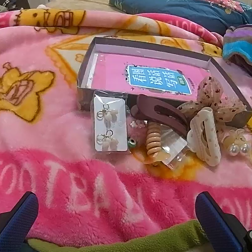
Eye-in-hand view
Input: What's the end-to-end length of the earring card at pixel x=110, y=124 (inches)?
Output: Approximately 2.6 inches
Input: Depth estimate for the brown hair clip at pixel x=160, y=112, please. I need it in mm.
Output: Approximately 239 millimeters
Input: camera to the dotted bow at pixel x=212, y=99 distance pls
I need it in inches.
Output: Approximately 8.9 inches
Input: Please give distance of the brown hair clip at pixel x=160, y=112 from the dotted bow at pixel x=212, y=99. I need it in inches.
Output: Approximately 2.9 inches
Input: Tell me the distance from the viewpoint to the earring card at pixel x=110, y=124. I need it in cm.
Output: Approximately 22.2 centimeters
